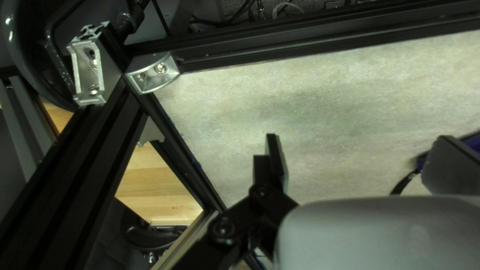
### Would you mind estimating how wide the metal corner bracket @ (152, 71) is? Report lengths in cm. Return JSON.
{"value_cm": 3}

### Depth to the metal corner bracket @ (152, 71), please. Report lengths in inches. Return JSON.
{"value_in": 8}

